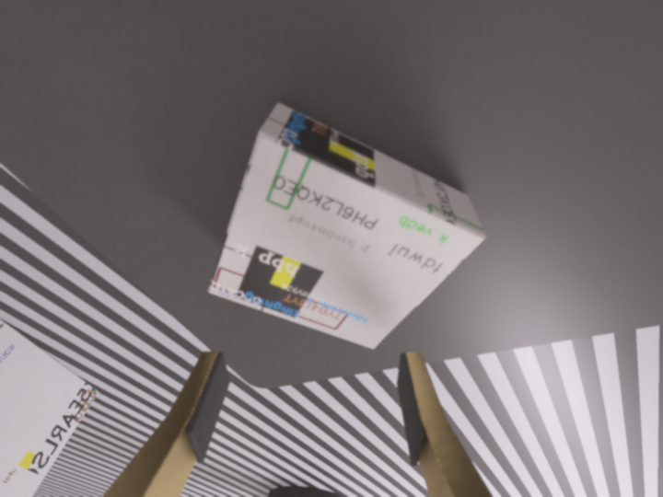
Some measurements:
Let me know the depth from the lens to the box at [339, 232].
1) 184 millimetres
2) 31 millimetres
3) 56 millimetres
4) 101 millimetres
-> 4
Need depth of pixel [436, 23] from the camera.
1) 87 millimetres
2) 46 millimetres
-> 1
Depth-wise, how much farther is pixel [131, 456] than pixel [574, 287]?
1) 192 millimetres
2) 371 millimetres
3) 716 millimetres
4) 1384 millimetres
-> 1
